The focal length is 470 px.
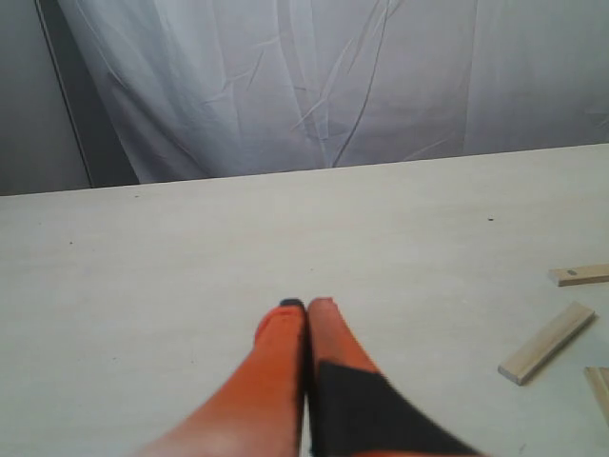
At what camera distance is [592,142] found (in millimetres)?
888

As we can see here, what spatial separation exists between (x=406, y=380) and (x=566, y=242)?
0.873 feet

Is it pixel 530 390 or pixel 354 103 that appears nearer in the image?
pixel 530 390

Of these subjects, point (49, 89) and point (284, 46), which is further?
point (49, 89)

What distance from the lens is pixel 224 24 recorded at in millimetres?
740

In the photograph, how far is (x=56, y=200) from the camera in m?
0.654

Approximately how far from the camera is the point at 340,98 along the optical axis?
807mm

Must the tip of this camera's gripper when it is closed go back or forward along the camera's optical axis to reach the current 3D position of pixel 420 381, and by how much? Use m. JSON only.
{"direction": "forward", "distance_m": 0.227}

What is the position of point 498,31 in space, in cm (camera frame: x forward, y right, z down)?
(77.9, 32.2, -28.9)

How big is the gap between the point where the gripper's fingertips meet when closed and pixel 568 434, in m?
0.274

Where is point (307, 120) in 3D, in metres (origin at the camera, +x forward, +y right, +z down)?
(0.822, 0.009, -0.153)

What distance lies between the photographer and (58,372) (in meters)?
0.372

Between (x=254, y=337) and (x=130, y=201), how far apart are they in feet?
1.096

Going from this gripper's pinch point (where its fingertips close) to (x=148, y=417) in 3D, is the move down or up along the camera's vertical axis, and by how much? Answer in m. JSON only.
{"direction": "down", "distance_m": 0.115}

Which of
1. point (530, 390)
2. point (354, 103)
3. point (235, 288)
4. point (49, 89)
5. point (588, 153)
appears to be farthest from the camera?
point (49, 89)

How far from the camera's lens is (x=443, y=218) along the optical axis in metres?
0.554

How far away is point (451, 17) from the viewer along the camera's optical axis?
762 millimetres

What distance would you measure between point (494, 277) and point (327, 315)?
0.389m

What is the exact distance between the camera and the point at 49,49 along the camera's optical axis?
894mm

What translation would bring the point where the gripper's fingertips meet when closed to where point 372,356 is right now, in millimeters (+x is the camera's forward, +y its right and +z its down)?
(250, 53, 85)

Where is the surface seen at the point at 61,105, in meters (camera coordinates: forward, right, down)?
(0.946, -0.483, -0.204)

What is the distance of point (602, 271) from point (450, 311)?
15.8 centimetres

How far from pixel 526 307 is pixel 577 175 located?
1.057 feet

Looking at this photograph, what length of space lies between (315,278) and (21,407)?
10.20 inches

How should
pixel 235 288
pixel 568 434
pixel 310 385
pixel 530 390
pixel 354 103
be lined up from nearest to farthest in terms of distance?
1. pixel 310 385
2. pixel 568 434
3. pixel 530 390
4. pixel 235 288
5. pixel 354 103

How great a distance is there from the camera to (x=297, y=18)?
742mm

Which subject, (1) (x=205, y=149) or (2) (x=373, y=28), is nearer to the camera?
(2) (x=373, y=28)
